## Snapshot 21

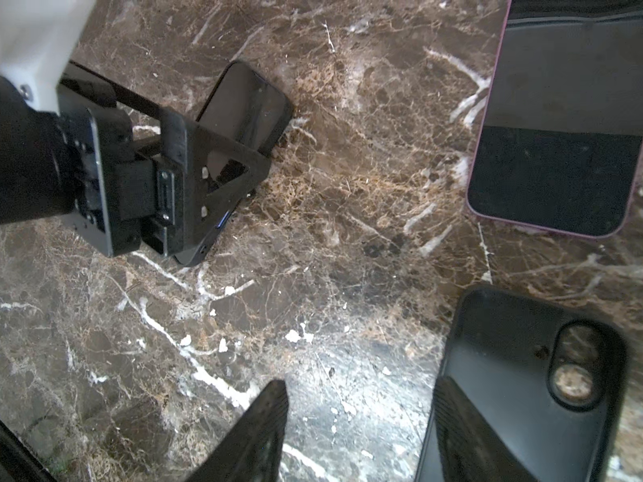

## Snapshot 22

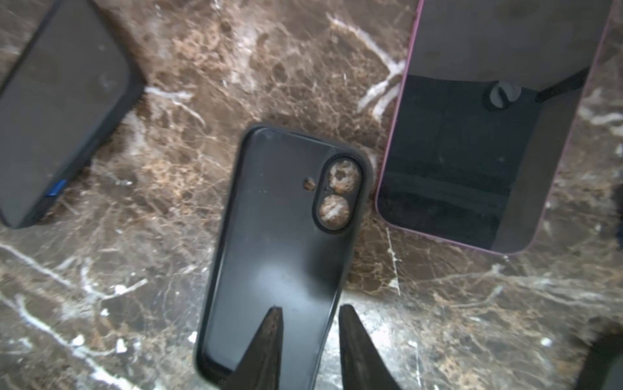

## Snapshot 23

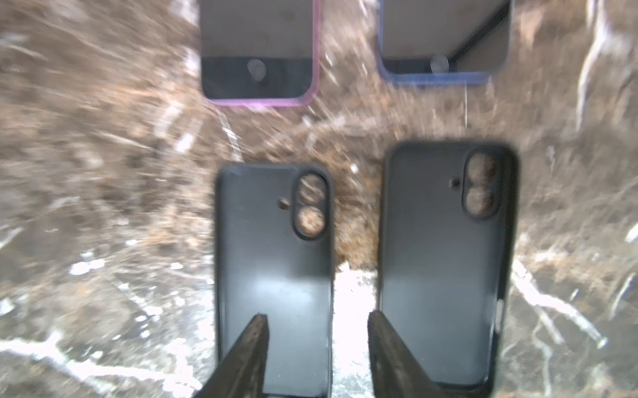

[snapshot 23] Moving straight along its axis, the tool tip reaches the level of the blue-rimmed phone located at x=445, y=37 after eighty-six millimetres.
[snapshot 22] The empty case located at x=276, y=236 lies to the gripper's left.
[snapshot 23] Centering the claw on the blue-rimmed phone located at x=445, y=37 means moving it seventy-two millimetres right and one hundred six millimetres up.
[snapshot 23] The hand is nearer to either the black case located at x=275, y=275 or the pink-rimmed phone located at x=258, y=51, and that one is the black case.
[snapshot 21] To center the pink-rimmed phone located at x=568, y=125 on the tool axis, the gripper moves one hundred six millimetres right and seventy-five millimetres up.
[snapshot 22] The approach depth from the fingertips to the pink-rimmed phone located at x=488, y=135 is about thirty-six millimetres.
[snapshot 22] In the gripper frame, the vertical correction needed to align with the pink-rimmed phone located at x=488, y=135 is sixty-five millimetres up.
